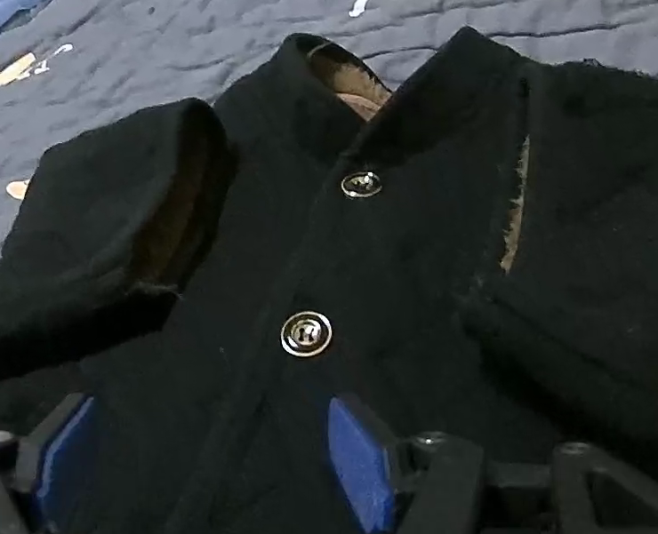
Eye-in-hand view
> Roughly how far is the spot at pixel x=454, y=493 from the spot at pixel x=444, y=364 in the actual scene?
0.149 m.
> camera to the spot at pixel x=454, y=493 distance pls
0.081 m.
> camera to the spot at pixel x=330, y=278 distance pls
0.262 m.
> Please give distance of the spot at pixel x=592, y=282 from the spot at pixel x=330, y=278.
0.104 m.
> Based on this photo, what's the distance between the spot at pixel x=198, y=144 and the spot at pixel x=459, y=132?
0.132 m.
